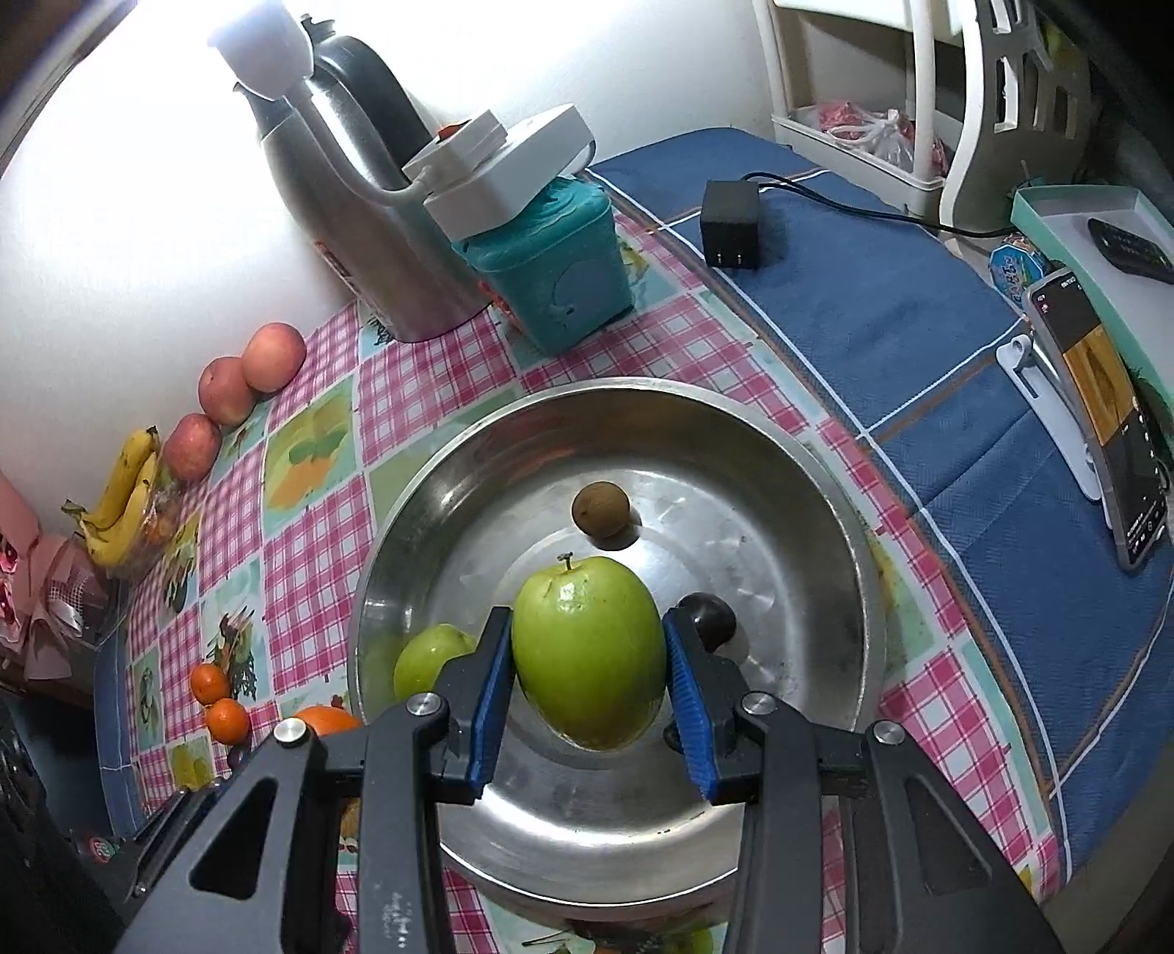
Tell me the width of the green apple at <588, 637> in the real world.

Roughly 36 millimeters

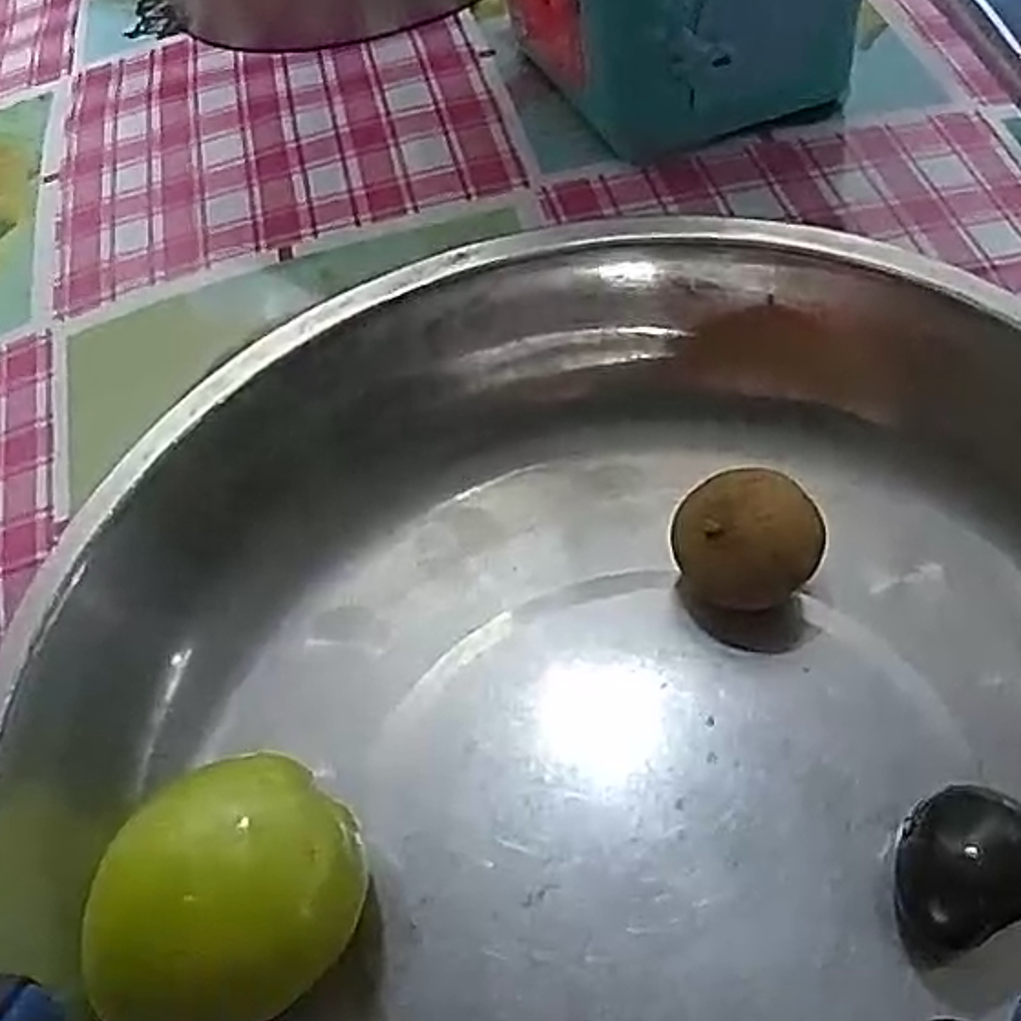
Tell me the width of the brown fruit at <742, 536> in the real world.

Roughly 26 millimeters

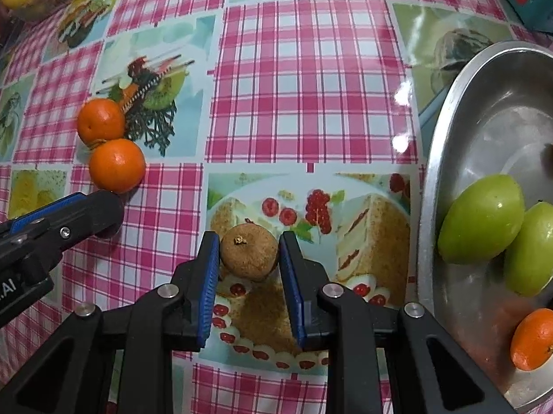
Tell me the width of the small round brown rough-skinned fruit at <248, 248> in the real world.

Roughly 24 millimeters

